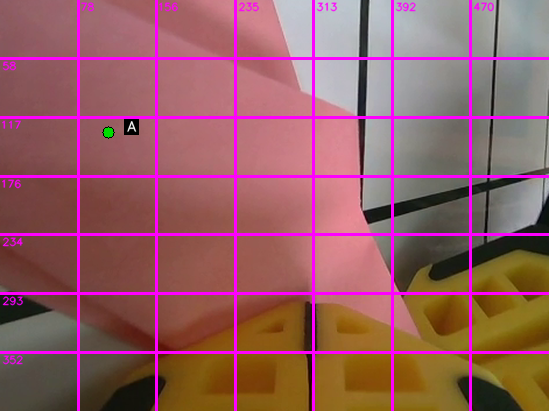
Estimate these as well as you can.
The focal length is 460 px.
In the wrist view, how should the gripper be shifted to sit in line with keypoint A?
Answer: left 28 mm / up 47 mm
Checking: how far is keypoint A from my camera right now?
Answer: 63 mm
